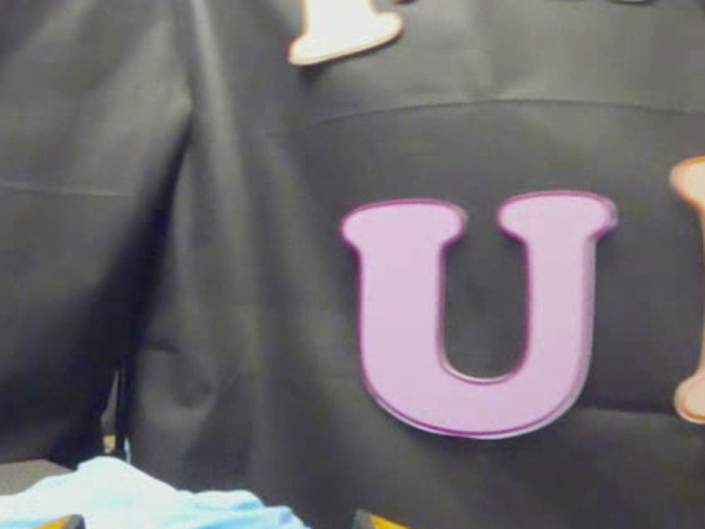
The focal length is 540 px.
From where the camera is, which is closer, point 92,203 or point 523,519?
point 523,519

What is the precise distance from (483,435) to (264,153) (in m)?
0.502

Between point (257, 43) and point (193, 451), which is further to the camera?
point (257, 43)

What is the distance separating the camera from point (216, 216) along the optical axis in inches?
28.36

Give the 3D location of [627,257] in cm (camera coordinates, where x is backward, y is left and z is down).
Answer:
(-52.6, -29.4, -1.4)

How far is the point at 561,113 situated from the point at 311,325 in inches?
16.63

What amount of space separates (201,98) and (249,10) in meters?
0.223

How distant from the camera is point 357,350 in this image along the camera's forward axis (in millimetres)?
637

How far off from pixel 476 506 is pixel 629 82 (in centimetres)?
57.6

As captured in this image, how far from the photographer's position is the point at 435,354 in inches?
23.37

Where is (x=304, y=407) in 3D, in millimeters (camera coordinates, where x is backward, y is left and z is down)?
(-648, 55, 201)

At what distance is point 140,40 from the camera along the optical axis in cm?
75.8

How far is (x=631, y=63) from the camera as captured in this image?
1.809 feet

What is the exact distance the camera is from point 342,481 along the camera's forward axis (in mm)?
606

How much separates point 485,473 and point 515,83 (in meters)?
0.509

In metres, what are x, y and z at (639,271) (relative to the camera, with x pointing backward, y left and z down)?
(-0.518, -0.305, 0.001)

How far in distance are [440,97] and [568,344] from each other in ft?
1.190

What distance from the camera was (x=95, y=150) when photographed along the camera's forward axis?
0.637 m

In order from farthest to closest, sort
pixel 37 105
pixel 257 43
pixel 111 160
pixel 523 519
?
pixel 257 43 > pixel 111 160 > pixel 37 105 > pixel 523 519

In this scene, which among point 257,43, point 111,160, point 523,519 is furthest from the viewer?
point 257,43

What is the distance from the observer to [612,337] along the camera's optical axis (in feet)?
1.698

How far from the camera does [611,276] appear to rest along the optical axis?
20.85 inches

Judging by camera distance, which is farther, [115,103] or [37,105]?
[115,103]
